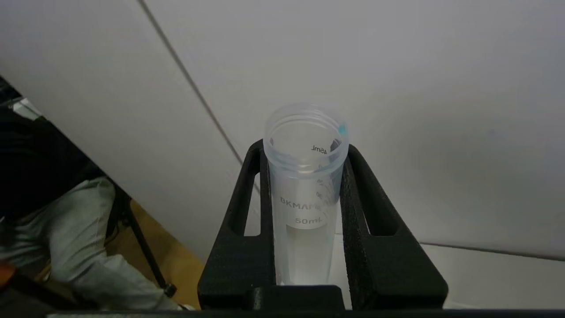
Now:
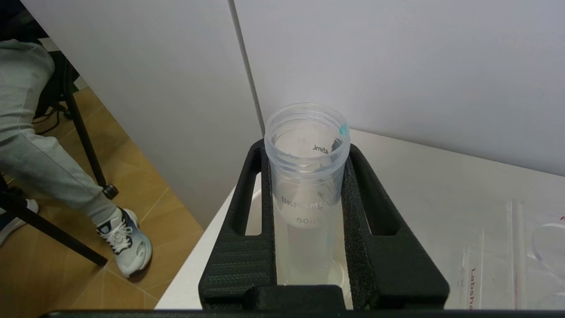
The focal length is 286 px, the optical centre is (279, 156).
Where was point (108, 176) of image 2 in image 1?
[166, 274]
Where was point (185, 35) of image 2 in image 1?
[218, 186]
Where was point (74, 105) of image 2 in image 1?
[131, 213]
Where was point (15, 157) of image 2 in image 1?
[93, 282]
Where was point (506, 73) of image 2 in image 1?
[430, 198]
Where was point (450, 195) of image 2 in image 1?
hidden
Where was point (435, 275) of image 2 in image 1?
on the gripper
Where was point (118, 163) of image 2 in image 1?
[172, 260]
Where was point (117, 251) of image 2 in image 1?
out of view
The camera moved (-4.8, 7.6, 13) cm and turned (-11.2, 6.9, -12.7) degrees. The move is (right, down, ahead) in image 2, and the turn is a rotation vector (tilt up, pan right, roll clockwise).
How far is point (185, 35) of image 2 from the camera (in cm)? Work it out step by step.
Same point in image 1: (218, 186)
Lens distortion: small
Corrected for the turn = (218, 186) rotated by (11.2, -6.9, 12.7) degrees = (182, 112)
Shift in y = 112 - 35 = 77 px
Pixels from centre = 112 - 156 = -44 px
Depth = (focal length × move down - pixels from centre × move ahead) / shift = (286 × 7.6 - (-44) × 13) / 77 = (2173.6 - (-572)) / 77 = 2745.6 / 77 = 35.7 cm
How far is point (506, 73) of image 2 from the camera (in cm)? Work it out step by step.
Same point in image 1: (430, 198)
Lens distortion: small
Corrected for the turn = (430, 198) rotated by (11.2, -6.9, 12.7) degrees = (380, 168)
Shift in x = 380 - 506 = -126 px
Pixels from centre = 380 - 279 = 101 px
Depth = (focal length × move right - pixels from centre × move ahead) / shift = (286 × (-4.8) - 101 × 13) / (-126) = (-1372.8 - 1313) / (-126) = -2685.8 / (-126) = 21.3 cm
